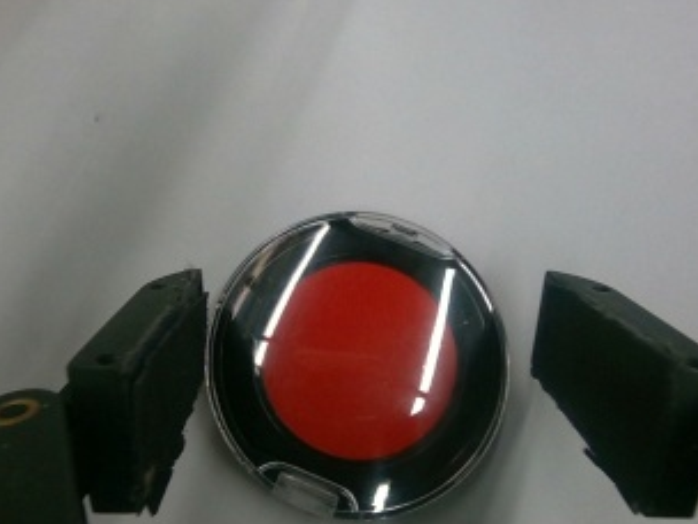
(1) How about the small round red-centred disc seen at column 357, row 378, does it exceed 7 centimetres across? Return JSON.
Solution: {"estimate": false}
